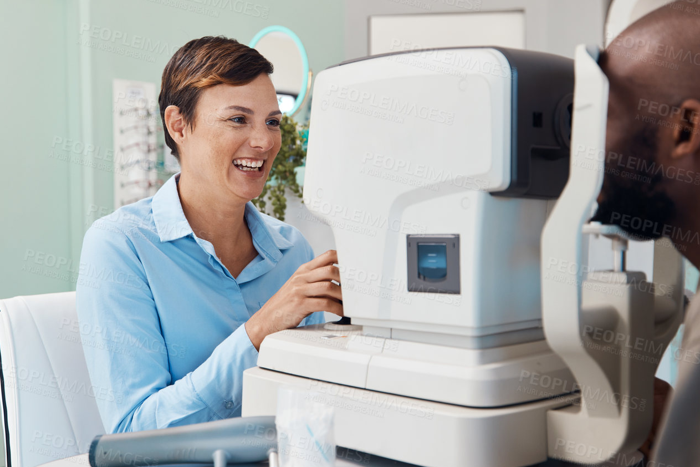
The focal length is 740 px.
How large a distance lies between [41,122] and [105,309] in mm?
2051

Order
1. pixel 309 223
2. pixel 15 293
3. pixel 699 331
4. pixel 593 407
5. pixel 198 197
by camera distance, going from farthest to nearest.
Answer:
pixel 309 223 → pixel 15 293 → pixel 198 197 → pixel 593 407 → pixel 699 331

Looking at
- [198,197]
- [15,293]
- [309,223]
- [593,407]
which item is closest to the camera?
[593,407]

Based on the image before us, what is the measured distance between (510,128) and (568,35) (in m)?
2.10

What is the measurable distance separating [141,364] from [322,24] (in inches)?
119

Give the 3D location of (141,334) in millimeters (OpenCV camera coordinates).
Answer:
(-355, 171, 1271)

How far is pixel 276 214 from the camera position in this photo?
3.33 m

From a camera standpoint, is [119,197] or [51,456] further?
[119,197]

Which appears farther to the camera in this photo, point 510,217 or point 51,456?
point 51,456

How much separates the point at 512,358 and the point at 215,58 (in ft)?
2.82

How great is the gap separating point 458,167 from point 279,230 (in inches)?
34.7

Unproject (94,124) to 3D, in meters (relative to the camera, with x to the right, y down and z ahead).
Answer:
(-1.05, -0.45, 3.07)

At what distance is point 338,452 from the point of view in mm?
994

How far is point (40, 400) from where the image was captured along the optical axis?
1.28m

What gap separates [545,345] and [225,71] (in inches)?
32.3

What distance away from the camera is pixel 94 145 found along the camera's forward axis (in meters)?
3.09

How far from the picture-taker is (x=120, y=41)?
314 cm

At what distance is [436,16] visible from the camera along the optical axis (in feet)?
10.6

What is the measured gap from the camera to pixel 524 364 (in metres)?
0.88

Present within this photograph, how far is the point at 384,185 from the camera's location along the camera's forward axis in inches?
37.2

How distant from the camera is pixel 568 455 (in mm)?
868

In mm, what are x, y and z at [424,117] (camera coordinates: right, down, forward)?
(90, -141, 899)

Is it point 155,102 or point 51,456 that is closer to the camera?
point 51,456
